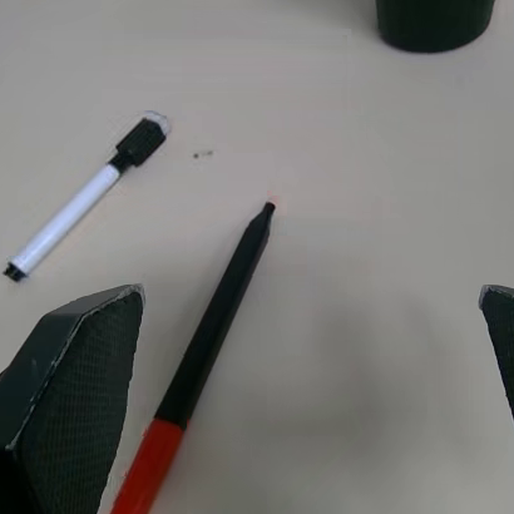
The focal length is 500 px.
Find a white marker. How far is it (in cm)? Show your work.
Pixel: (151, 131)
Edge pixels: (14, 280), (164, 116)
Span in pixels = √((164 - 14)² + (280 - 116)²) = 222 px
Actual span ≈ 11.2 cm
Distance from the camera = focal length × actual span / span in pixels = 500 × 11.2 / 222 = 25.2 cm
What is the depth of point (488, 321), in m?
0.10
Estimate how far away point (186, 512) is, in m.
0.15
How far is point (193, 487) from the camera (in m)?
0.16
